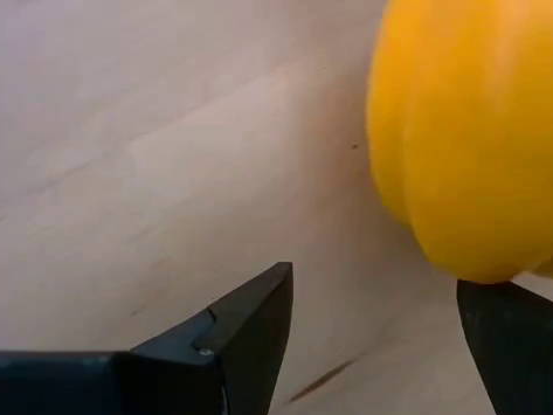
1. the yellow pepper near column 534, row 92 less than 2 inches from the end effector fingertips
No.
